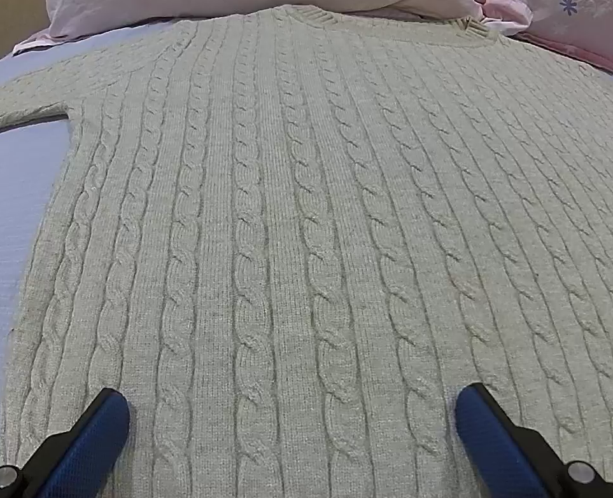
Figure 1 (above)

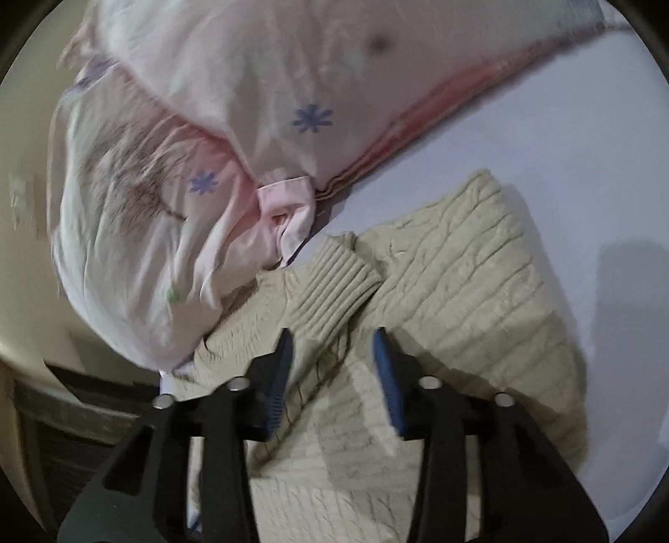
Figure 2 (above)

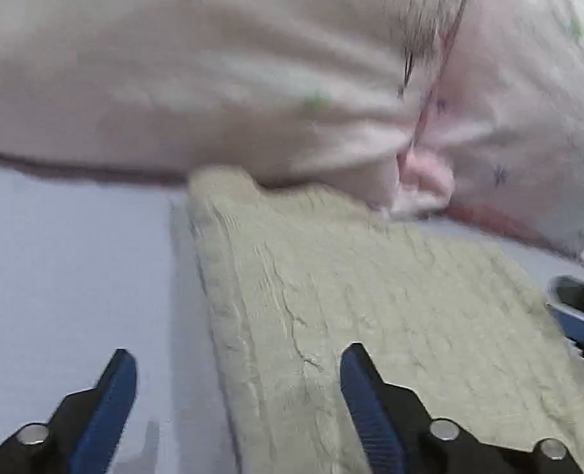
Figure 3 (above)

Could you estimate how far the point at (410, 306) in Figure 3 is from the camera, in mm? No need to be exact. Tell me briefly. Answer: Approximately 200 millimetres.
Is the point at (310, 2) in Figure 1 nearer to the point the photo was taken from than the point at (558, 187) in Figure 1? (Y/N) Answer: N
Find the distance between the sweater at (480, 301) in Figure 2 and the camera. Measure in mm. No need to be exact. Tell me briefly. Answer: Maybe 87 millimetres.
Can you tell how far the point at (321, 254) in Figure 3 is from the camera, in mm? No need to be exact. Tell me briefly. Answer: Depth: 210 millimetres.
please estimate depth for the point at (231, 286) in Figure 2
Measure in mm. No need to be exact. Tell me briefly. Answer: The depth is 254 millimetres.
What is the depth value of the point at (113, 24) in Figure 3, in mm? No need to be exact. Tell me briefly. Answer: 187 millimetres, roughly.
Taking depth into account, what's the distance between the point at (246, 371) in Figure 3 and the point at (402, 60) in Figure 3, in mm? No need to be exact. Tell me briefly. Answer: roughly 277 millimetres
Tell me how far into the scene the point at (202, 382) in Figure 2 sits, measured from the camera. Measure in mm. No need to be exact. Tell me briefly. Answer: 309 millimetres or so.
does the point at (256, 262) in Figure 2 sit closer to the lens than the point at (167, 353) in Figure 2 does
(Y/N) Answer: Y
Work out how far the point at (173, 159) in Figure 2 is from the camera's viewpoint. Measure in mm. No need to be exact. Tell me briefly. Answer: 185 millimetres.
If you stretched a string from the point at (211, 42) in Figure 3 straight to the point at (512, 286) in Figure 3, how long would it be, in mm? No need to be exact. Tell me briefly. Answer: 252 millimetres
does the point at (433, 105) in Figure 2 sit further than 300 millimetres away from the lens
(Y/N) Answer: N
